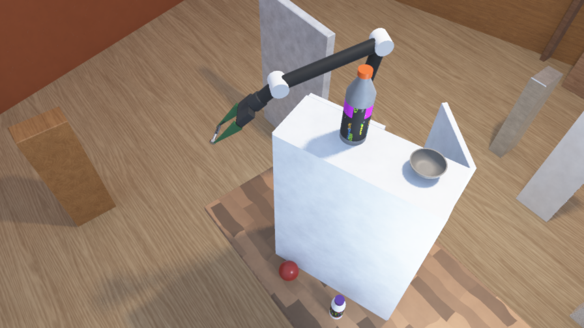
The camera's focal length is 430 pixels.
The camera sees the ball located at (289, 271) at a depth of 137cm.
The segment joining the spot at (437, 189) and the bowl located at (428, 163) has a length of 7cm.
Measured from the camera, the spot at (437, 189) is 90cm away.
